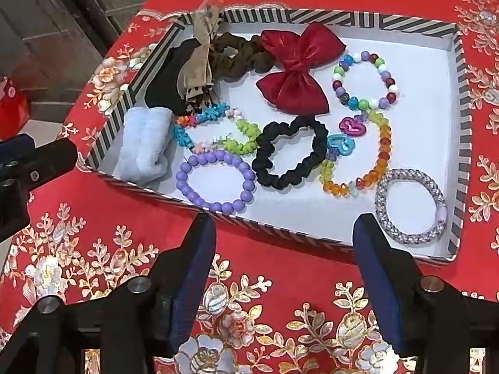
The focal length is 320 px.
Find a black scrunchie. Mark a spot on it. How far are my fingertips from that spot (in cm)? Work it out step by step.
Where the fingertips would meet: at (282, 228), depth ≈ 12.9 cm
Black scrunchie: at (263, 164), depth ≈ 26.8 cm
Ahead = object depth − fingertip depth = 26.8 − 12.9 = 13.9 cm
Right of the fingertips ≈ -1.5 cm
Down from the fingertips ≈ -1.6 cm
Total distance = √(ahead² + right² + down²) = √(13.9² + (-1.5)² + (-1.6)²) = 14.1 cm
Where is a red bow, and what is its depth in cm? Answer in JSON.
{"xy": [292, 90], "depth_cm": 29.6}
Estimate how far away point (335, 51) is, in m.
0.319
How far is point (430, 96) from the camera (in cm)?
27.5
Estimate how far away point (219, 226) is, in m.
0.257
